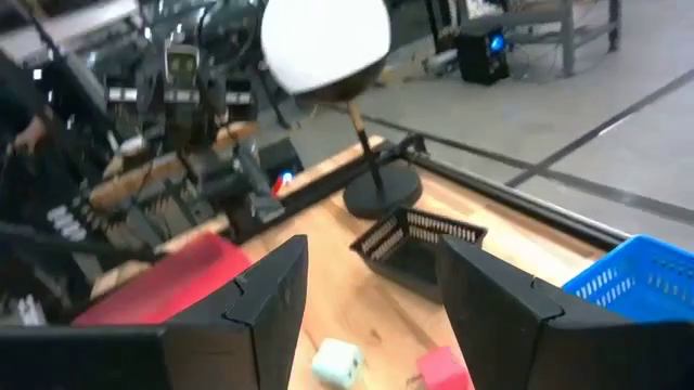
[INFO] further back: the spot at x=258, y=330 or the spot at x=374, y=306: The spot at x=374, y=306.
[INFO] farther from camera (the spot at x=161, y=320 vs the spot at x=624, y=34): The spot at x=624, y=34.
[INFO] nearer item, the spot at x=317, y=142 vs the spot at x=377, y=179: The spot at x=377, y=179.
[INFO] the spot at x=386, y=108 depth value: 373.8 cm.
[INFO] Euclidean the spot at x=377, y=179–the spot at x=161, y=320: 44.6 cm.
